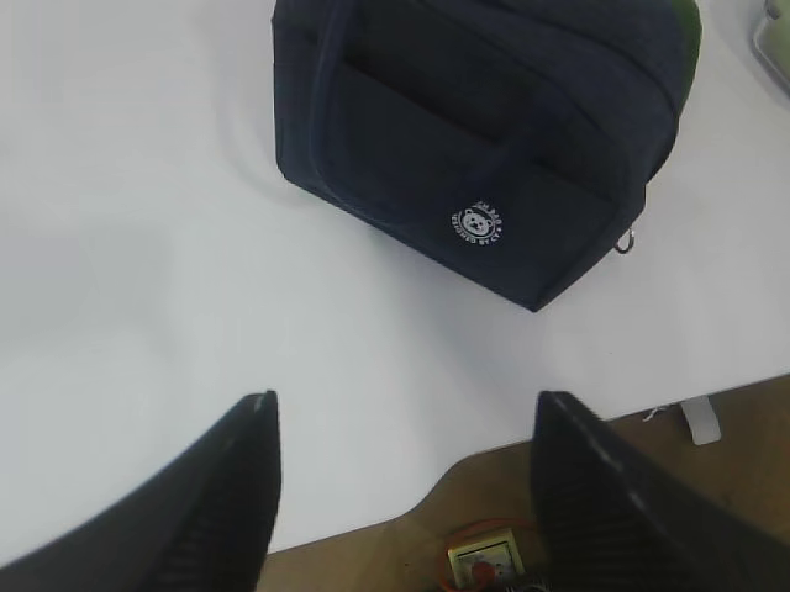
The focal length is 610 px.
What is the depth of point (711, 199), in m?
0.469
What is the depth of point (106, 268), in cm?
42.8
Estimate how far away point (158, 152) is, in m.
0.464
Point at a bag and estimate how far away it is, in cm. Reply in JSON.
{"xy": [480, 137], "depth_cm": 34.0}
